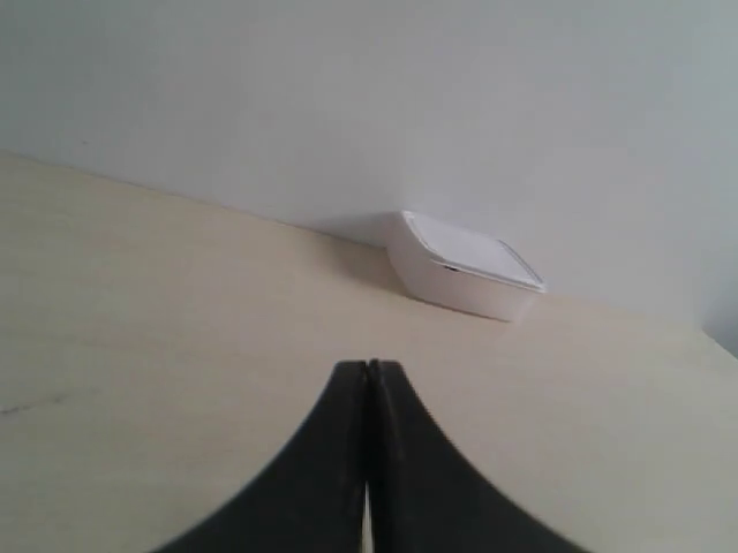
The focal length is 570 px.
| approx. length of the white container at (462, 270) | 7.8 inches. |
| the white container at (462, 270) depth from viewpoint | 25.9 inches. |
